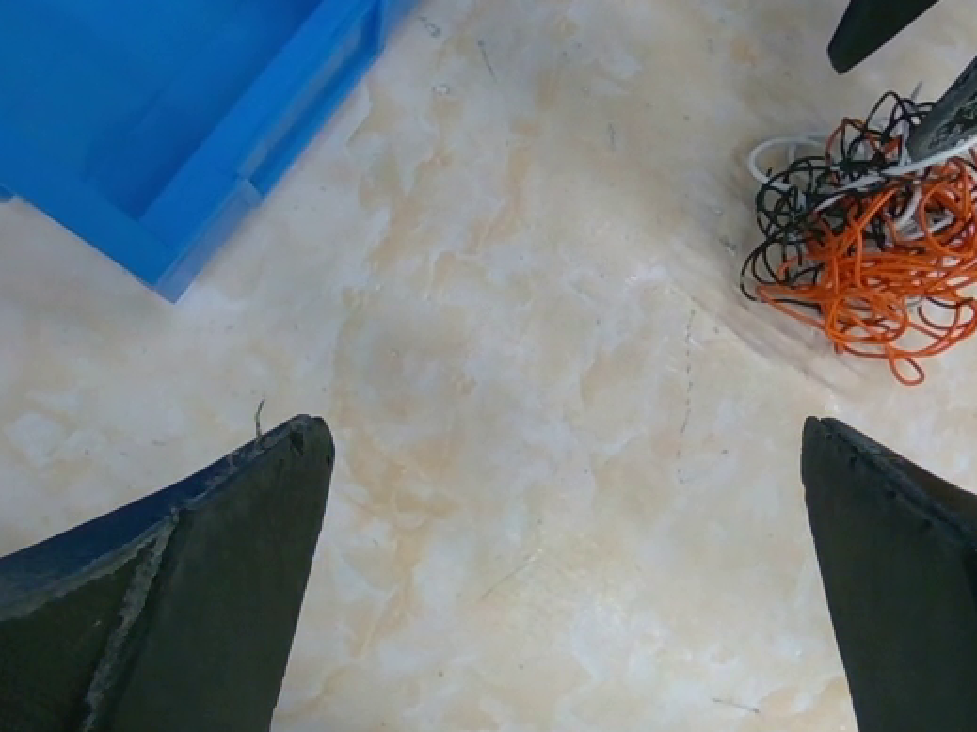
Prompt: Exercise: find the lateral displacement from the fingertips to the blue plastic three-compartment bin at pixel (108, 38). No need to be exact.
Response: 160 mm to the left

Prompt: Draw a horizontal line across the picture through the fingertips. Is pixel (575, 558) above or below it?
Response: below

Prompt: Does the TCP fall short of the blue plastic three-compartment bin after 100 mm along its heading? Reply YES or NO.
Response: YES

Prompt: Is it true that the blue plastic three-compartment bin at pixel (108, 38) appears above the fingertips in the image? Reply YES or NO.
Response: YES

